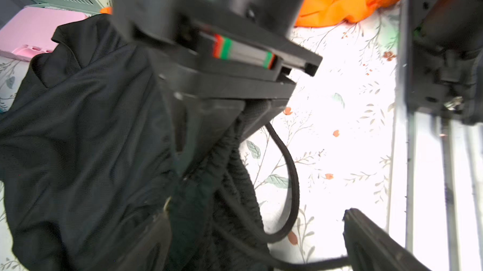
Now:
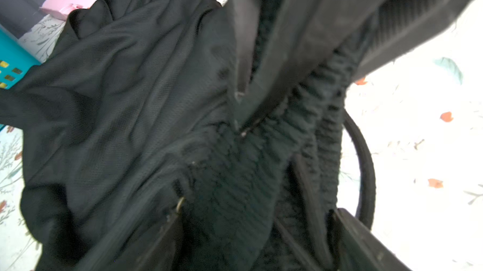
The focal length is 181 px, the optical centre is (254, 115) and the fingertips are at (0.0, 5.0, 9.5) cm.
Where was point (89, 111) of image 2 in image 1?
[68, 153]
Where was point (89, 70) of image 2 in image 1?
[61, 114]
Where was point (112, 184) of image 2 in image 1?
[100, 217]
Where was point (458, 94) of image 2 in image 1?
[342, 117]
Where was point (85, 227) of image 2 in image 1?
[80, 258]
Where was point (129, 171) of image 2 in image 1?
[113, 205]
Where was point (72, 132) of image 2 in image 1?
[55, 175]
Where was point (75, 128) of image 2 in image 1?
[57, 171]
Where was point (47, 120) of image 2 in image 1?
[26, 168]
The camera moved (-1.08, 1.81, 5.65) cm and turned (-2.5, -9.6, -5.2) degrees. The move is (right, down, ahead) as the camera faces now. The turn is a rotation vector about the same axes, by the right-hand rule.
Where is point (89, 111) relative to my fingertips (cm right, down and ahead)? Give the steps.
In image 1: (68, 153)
Lens distortion: small
With the camera's turn undone = (68, 153) rotated by (2.5, 9.6, 5.2) degrees = (121, 127)
Parallax in x = 121 - 89 = 32 px
Pixels from centre = 121 - 254 = -133 px
Depth = (focal length * move right - pixels from centre * move ahead) / parallax = (181 * (-1.08) - (-133) * 5.65) / 32 = (-195.48 - (-751.45)) / 32 = 555.97 / 32 = 17.4 cm
Right of the camera = (x - centre x) * depth / focal length = (89 - 254) * 17.4 / 181 = -15.9 cm
Down from the camera = (y - centre y) * depth / focal length = (111 - 115) * 17.4 / 181 = -0.4 cm
From the fingertips = (right, down, depth) - fingertips = (-15.9, -0.4, 17.4) - (0.0, 5.0, 9.5) = (-15.9, -5.4, 7.9) cm
Between the fingers? no
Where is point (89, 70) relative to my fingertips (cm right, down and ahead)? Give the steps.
In image 1: (61, 114)
Lens distortion: small
With the camera's turn undone = (61, 114) rotated by (2.5, 9.6, 5.2) degrees = (117, 93)
Parallax in x = 117 - 89 = 28 px
Pixels from centre = 117 - 254 = -137 px
Depth = (focal length * move right - pixels from centre * move ahead) / parallax = (181 * (-1.08) - (-137) * 5.65) / 28 = (-195.48 - (-774.05)) / 28 = 578.57 / 28 = 20.7 cm
Right of the camera ~ -19.0 cm
Down from the camera ~ -4.8 cm
From the fingertips = (right, down, depth) - fingertips = (-19.0, -4.8, 20.7) - (0.0, 5.0, 9.5) = (-19.0, -9.8, 11.2) cm
Between the fingers? no
